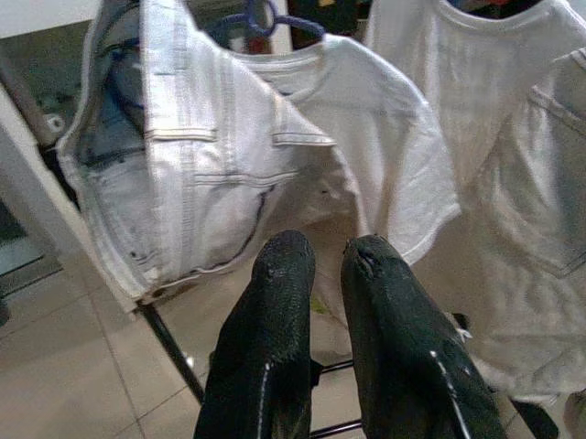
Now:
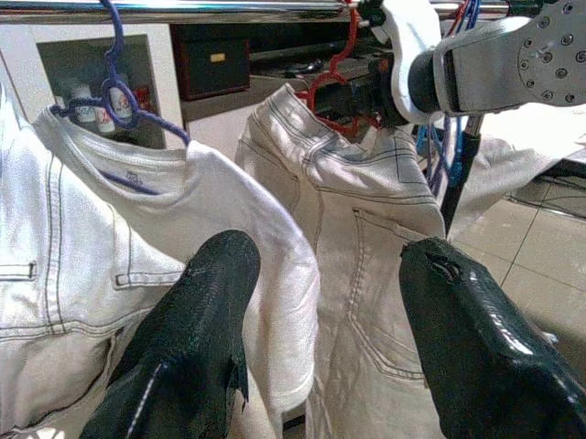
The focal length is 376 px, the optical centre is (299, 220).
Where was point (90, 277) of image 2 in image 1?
[253, 138]
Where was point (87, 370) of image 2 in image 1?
[248, 221]
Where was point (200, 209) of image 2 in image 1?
[331, 98]
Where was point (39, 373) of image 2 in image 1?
[218, 218]
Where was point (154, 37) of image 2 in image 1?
out of view
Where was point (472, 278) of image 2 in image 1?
on the gripper
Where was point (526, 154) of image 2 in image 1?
out of view
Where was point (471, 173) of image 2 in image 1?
out of view
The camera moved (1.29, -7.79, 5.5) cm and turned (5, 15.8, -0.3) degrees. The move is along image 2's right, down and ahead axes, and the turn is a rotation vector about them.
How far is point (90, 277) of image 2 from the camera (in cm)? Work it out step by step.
Match in image 1: (253, 138)
Lens distortion: small
Corrected for the turn = (253, 138) rotated by (-5, -15.8, 0.3) degrees = (143, 167)
Shift in y = 167 - 277 = -110 px
Pixels from centre = 167 - 220 = -53 px
Depth = (focal length * move down - pixels from centre * move ahead) / shift = (376 * (-7.79) - (-53) * 5.5) / (-110) = (-2929.04 - (-291.5)) / (-110) = -2637.54 / (-110) = 24.0 cm
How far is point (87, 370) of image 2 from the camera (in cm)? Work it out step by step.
Match in image 1: (248, 221)
Lens distortion: small
Corrected for the turn = (248, 221) rotated by (-5, -15.8, 0.3) degrees = (135, 255)
Shift in y = 255 - 370 = -115 px
Pixels from centre = 255 - 220 = 35 px
Depth = (focal length * move down - pixels from centre * move ahead) / shift = (376 * (-7.79) - 35 * 5.5) / (-115) = (-2929.04 - 192.5) / (-115) = -3121.54 / (-115) = 27.1 cm
